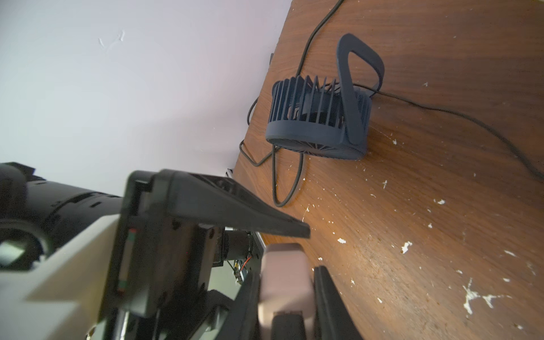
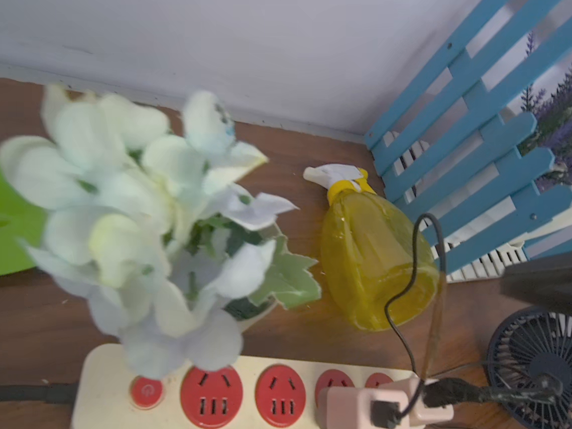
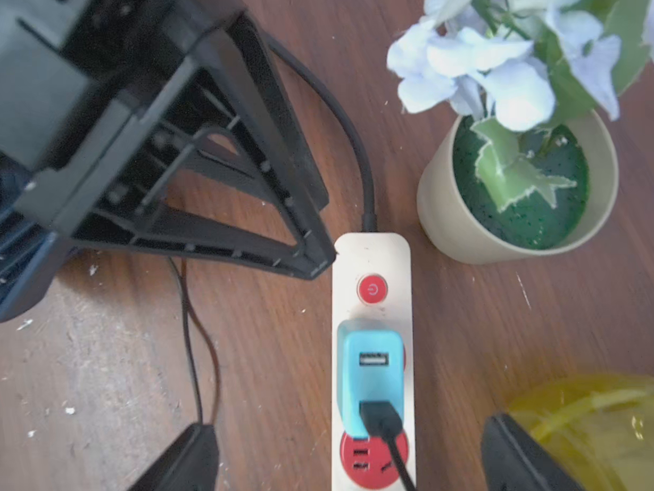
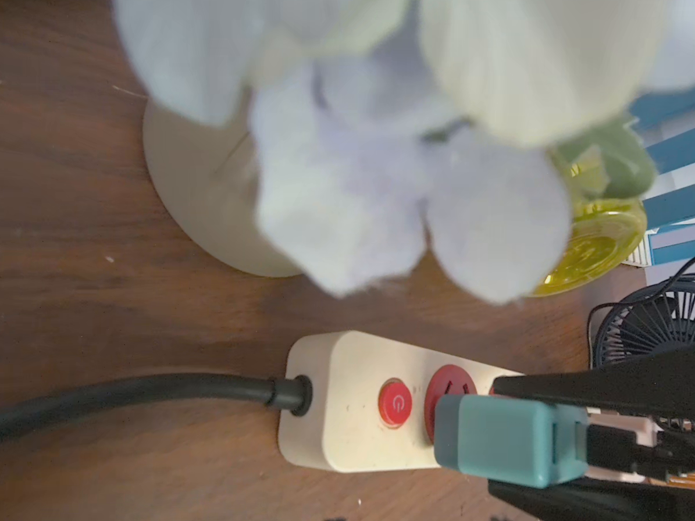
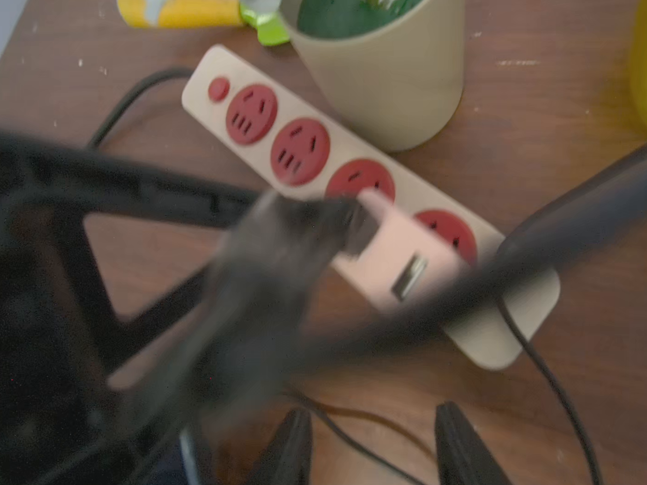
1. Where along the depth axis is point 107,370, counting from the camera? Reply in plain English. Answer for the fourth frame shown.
It's about 0.128 meters away.
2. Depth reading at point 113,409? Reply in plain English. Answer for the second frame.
The camera is 0.183 meters from point 113,409.
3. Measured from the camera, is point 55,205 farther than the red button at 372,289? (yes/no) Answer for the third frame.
No
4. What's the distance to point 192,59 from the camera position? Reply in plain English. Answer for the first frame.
Roughly 0.514 meters from the viewpoint.
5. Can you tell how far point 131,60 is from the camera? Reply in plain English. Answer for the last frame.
The depth is 0.331 meters.
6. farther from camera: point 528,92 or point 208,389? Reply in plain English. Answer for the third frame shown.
Point 208,389, I'd say.
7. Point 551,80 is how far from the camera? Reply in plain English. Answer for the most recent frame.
About 0.158 meters.
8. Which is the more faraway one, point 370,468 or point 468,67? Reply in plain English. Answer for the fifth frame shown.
That would be point 468,67.
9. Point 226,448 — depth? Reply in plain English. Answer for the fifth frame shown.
Estimated at 0.180 meters.
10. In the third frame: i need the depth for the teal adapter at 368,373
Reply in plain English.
Its depth is about 0.173 meters.
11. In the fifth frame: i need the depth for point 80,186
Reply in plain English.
Point 80,186 sits about 0.069 meters away.
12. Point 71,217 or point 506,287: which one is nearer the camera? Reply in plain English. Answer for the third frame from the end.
I'd say point 71,217.
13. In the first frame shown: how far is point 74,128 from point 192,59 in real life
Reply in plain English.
Roughly 0.328 meters.
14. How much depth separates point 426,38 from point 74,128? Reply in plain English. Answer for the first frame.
Depth difference is 0.249 meters.
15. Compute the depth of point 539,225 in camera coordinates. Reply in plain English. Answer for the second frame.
It's roughly 0.286 meters from the lens.
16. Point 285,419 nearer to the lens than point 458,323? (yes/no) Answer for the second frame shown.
Yes
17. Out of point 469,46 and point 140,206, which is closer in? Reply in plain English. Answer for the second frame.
The nearer one is point 140,206.
